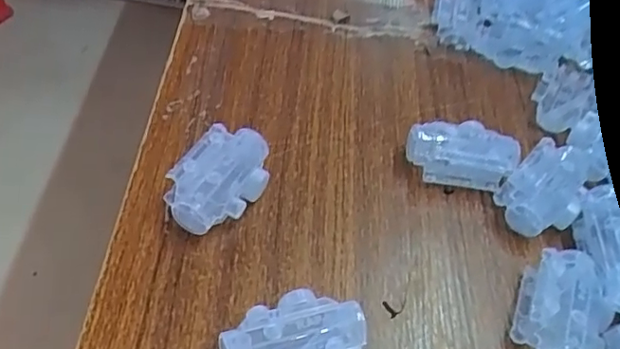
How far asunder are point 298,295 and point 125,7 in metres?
1.286

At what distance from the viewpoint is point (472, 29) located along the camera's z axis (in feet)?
1.575

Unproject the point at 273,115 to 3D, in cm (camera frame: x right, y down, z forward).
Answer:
(-2.5, -4.0, 40.4)

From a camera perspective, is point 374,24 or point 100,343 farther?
point 374,24

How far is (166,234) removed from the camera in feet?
1.111

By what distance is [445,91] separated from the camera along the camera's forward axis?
444mm

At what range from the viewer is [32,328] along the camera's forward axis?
41.09 inches

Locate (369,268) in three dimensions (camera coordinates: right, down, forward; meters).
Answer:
(0.033, 0.053, 0.338)

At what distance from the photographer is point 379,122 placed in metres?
0.414

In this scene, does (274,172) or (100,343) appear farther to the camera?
(274,172)

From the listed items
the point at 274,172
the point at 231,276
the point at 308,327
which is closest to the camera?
the point at 308,327

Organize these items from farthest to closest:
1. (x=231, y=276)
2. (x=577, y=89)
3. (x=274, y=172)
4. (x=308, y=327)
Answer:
(x=577, y=89) > (x=274, y=172) > (x=231, y=276) > (x=308, y=327)

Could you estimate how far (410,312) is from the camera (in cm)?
32.5

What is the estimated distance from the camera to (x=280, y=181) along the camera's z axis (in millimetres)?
371

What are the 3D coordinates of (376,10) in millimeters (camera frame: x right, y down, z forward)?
(56, -136, 499)

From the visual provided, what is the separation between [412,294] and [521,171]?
0.356ft

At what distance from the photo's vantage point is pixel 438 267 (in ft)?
1.128

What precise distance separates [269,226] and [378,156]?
93 mm

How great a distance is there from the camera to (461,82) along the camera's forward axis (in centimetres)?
45.5

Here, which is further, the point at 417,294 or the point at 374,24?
the point at 374,24

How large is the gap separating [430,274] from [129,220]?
0.174 meters

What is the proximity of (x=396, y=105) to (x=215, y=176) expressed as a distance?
0.154 meters

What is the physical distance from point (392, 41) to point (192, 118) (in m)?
0.179
